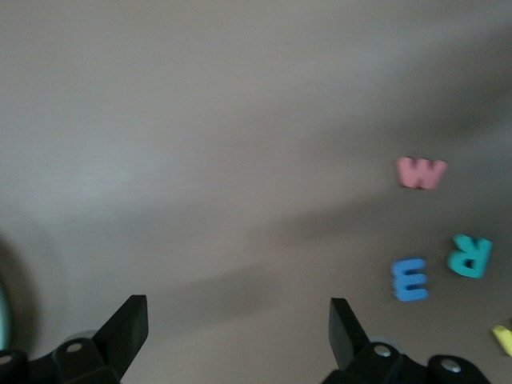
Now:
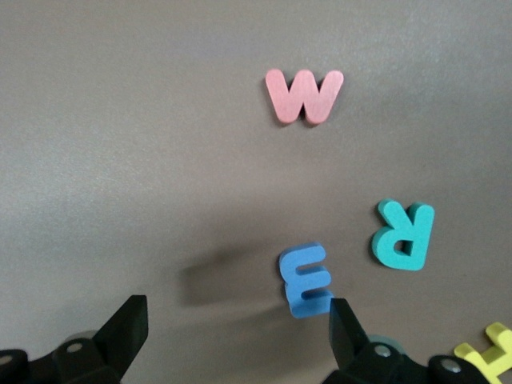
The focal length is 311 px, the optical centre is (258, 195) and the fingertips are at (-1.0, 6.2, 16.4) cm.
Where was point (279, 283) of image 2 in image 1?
[392, 279]
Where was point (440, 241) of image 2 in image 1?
[493, 261]
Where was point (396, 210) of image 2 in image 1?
[465, 241]
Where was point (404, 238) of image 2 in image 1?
[470, 257]
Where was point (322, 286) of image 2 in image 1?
[419, 282]
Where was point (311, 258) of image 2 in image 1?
[414, 265]
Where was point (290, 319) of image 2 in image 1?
[397, 301]
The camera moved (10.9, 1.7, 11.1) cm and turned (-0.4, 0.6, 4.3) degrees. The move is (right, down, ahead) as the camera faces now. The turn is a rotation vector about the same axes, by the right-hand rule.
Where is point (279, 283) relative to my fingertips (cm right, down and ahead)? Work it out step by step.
Same point in image 1: (392, 279)
Lens distortion: small
With the camera's turn undone = (392, 279) rotated by (0.4, -0.6, -4.3) degrees = (394, 266)
Shift in x = 394 - 279 = 115 px
Pixels from centre = 394 - 258 = 136 px
Depth = (focal length * move right - pixels from centre * move ahead) / shift = (311 * 10.9 - 136 * 11.1) / 115 = (3389.9 - 1509.6) / 115 = 1880.3 / 115 = 16.4 cm
Right of the camera = (x - centre x) * depth / focal length = (279 - 258) * 16.4 / 311 = 1.1 cm
Down from the camera = (y - centre y) * depth / focal length = (283 - 195) * 16.4 / 311 = 4.6 cm
Offset = (right, down, depth) - fingertips = (1.1, 4.6, 16.4) - (-1.0, 6.2, 16.4) = (2.1, -1.6, 0.0) cm
If I closed now, would that point be between the fingertips? maybe
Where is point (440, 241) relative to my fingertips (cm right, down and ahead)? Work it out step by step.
Same point in image 1: (493, 261)
Lens distortion: small
With the camera's turn undone = (493, 261) rotated by (0.4, -0.6, -4.3) degrees = (492, 241)
Shift in x = 492 - 440 = 52 px
Pixels from centre = 492 - 258 = 234 px
Depth = (focal length * move right - pixels from centre * move ahead) / shift = (311 * 10.9 - 234 * 11.1) / 52 = (3389.9 - 2597.4) / 52 = 792.5 / 52 = 15.2 cm
Right of the camera = (x - centre x) * depth / focal length = (440 - 258) * 15.2 / 311 = 8.9 cm
Down from the camera = (y - centre y) * depth / focal length = (241 - 195) * 15.2 / 311 = 2.2 cm
Offset = (right, down, depth) - fingertips = (8.9, 2.2, 15.2) - (-1.0, 6.2, 16.4) = (9.9, -4.0, -1.2) cm
If I closed now, would that point be between the fingertips? no
